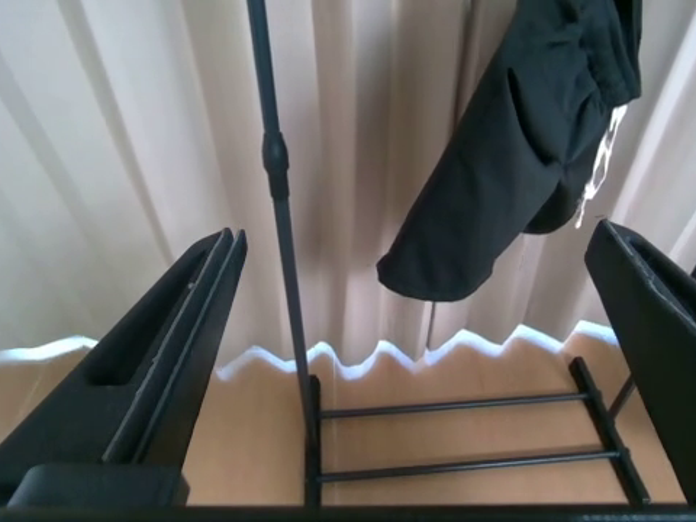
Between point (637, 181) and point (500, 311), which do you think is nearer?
point (637, 181)

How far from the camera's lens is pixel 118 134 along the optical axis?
0.993m

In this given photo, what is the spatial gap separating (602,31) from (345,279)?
810 millimetres

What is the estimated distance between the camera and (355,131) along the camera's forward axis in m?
0.950

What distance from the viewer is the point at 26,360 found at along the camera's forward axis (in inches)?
59.16

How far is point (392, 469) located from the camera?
3.832 feet

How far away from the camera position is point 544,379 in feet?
4.456

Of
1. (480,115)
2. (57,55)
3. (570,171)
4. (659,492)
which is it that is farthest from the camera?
(659,492)

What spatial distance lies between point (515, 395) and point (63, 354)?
136.6 centimetres

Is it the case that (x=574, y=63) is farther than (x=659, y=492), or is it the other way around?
(x=659, y=492)

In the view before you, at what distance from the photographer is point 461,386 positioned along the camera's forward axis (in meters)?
1.357

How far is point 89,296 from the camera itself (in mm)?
1327

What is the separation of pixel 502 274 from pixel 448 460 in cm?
49.8

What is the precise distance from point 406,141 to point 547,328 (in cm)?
78.7

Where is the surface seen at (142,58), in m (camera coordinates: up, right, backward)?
(0.369, -0.372, -0.886)

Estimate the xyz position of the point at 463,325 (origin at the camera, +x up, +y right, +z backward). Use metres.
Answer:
(-0.196, 0.351, -1.419)

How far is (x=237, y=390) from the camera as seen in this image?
138.6cm

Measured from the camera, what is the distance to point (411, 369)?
141.4cm

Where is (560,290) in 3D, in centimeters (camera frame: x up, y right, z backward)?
(-8.4, 60.0, -129.8)

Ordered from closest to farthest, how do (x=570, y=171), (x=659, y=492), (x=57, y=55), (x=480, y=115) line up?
(x=480, y=115) < (x=570, y=171) < (x=57, y=55) < (x=659, y=492)

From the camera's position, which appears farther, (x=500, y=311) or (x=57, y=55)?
(x=500, y=311)

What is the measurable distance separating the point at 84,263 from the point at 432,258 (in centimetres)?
99.3

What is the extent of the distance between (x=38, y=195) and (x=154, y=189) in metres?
0.264
